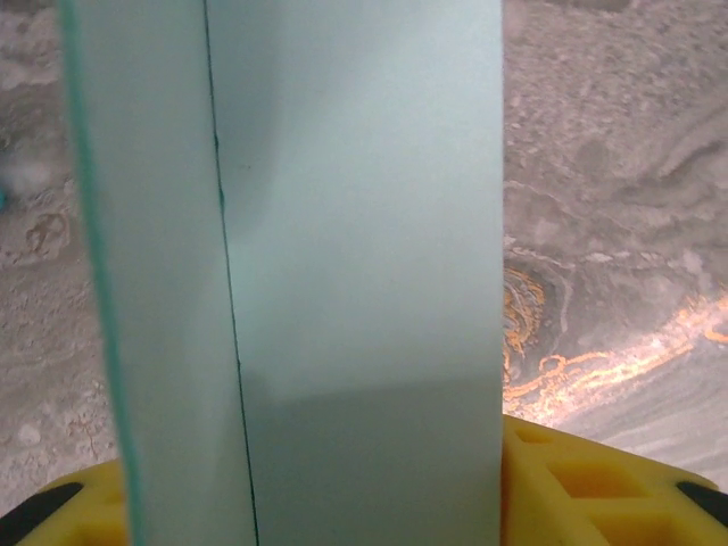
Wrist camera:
### How much distance separates the camera from point x=520, y=162? Tell me briefly.
15.8 cm, roughly.

### I'd like the distance from the camera to point x=217, y=282. Tell me briefly.
Somewhere near 6.1 cm.

### In the actual world, point x=465, y=380 is how far from point x=488, y=218? Tell me briefly.
2.5 cm or so.

### How far away does point x=488, y=218 sit from the point where this was shot? Answer in a sentence.
Point x=488, y=218 sits about 6.5 cm away.

### Give an estimate of the distance between point x=217, y=282 and point x=248, y=189. Tell me briefly.
Roughly 1.4 cm in a straight line.

### Does point x=248, y=189 lie beyond 12 cm of the camera?
No

### distance from camera to point x=370, y=180? Tell me briefly.
Depth: 6.4 cm.

